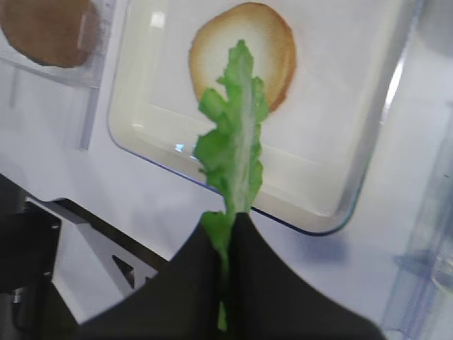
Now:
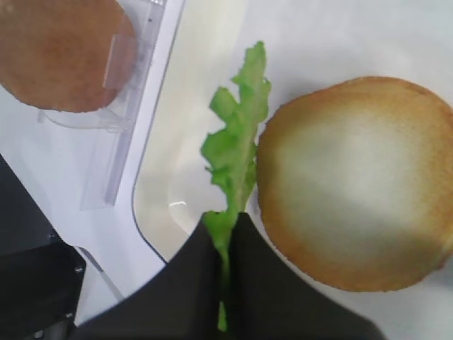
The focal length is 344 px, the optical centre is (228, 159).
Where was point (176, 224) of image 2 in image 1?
[139, 137]
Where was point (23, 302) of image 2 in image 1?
[8, 252]
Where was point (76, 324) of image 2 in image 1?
[54, 280]
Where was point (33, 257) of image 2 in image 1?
[13, 220]
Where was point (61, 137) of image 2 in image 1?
[35, 114]
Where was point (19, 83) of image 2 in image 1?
[21, 41]
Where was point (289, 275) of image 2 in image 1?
on the gripper
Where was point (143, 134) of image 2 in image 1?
[108, 86]
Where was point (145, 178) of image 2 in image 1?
[114, 105]
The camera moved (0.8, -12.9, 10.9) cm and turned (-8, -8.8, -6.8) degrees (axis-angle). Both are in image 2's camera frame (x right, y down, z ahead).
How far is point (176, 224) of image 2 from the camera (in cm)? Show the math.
Match in image 1: (139, 137)
Lens distortion: small
With the camera's turn undone = (139, 137) rotated by (8, 8.8, 6.8) degrees = (198, 82)
Shift in y = 82 - 224 = -142 px
Pixels from centre = 82 - 159 = -77 px
Depth = (focal length × move down - pixels from centre × move ahead) / shift = (344 × (-12.9) - (-77) × 10.9) / (-142) = (-4437.6 - (-839.3)) / (-142) = -3598.3 / (-142) = 25.3 cm
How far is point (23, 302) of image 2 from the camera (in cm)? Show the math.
Match in image 1: (8, 252)
Lens distortion: small
With the camera's turn undone = (8, 252) rotated by (8, 8.8, 6.8) degrees = (74, 176)
Shift in y = 176 - 302 = -126 px
Pixels from centre = 176 - 159 = 17 px
Depth = (focal length × move down - pixels from centre × move ahead) / shift = (344 × (-12.9) - 17 × 10.9) / (-126) = (-4437.6 - 185.3) / (-126) = -4622.9 / (-126) = 36.7 cm
